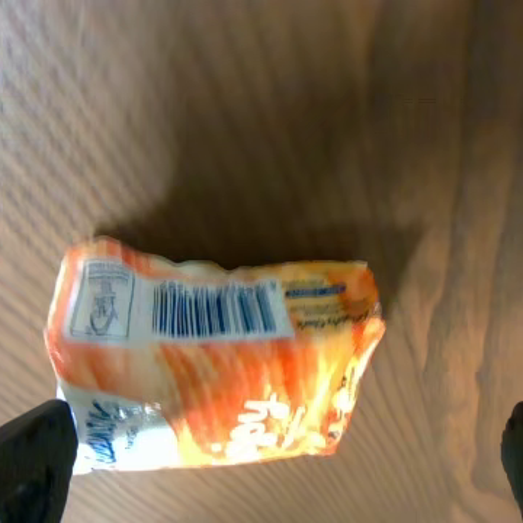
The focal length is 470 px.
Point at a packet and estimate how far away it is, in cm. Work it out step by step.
Location: (209, 356)
Opposite edges: (50, 358), (378, 340)
Apparent size = √((378 - 50)² + (358 - 340)²) = 328 px
Actual size ≈ 6.7 cm
Distance from the camera = focal length · actual size / apparent size = 470 · 6.7 / 328 = 9.6 cm
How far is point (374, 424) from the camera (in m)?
0.173
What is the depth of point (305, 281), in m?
0.106
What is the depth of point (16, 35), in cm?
7.6
